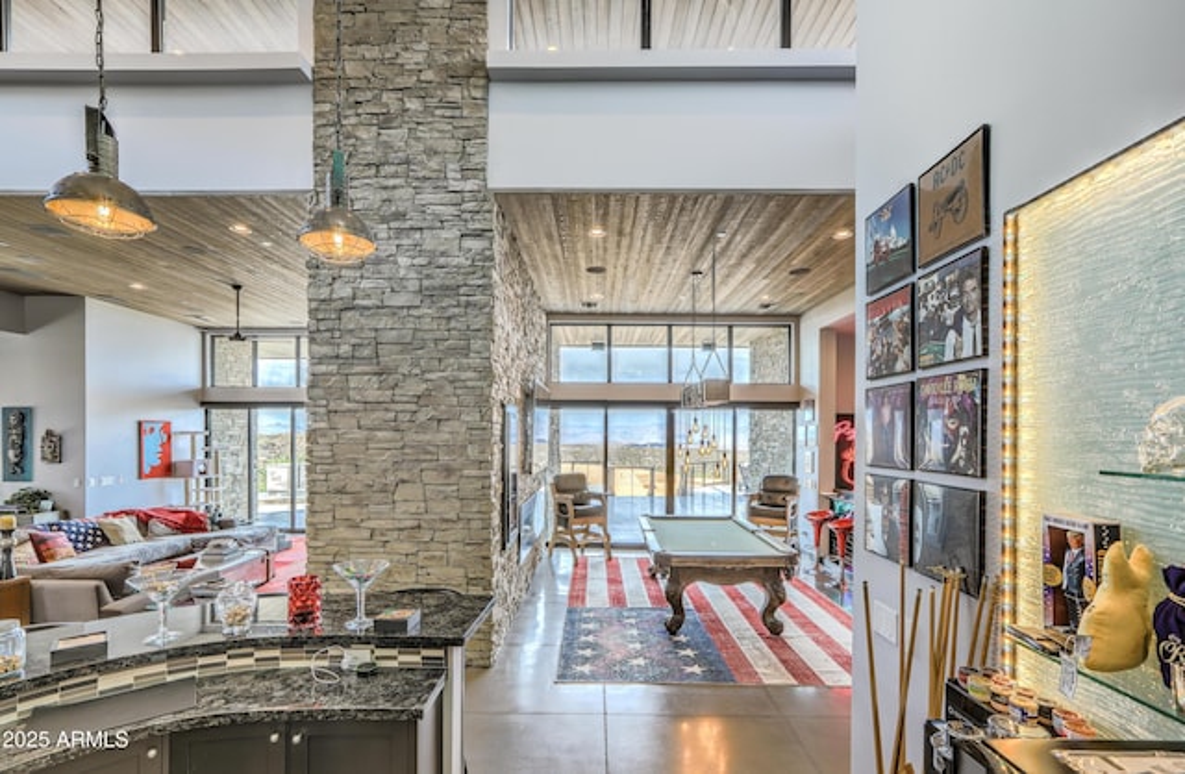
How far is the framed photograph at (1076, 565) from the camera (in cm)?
144.1
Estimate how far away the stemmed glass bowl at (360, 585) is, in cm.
242.0
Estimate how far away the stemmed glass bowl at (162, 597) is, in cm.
219.7
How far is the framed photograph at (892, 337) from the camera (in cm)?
238.3
